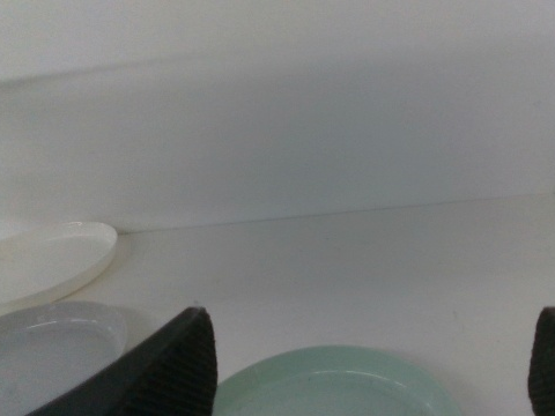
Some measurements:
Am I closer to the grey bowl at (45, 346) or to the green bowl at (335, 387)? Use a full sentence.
Measured against the grey bowl at (45, 346) and the green bowl at (335, 387), the gripper tips sit closer to the green bowl.
